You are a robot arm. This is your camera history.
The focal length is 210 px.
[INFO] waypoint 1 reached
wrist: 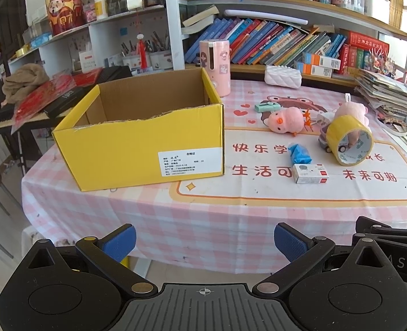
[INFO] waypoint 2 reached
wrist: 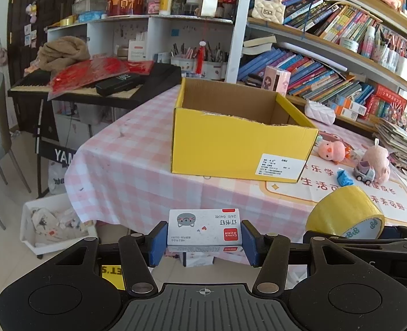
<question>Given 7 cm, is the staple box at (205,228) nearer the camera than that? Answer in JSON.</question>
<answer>{"value": false}</answer>
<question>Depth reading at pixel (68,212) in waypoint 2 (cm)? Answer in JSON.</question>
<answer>{"value_cm": 100.6}</answer>
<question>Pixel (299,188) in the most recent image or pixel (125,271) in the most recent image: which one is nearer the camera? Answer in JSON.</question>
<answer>{"value": "pixel (125,271) in the most recent image"}</answer>
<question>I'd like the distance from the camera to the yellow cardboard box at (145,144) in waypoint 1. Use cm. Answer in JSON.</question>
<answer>{"value_cm": 27.8}</answer>
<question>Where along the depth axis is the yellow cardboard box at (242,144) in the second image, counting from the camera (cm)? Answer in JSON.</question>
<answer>{"value_cm": 33.5}</answer>
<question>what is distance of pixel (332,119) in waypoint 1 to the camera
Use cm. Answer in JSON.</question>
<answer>{"value_cm": 42.0}</answer>
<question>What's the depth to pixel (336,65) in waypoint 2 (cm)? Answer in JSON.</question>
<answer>{"value_cm": 71.1}</answer>
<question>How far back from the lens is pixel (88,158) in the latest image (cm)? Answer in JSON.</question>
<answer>{"value_cm": 39.9}</answer>
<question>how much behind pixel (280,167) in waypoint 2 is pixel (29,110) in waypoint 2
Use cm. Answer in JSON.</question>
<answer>{"value_cm": 128.2}</answer>
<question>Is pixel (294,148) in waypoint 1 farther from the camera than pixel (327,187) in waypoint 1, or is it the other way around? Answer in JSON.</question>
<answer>{"value": "pixel (294,148) in waypoint 1"}</answer>
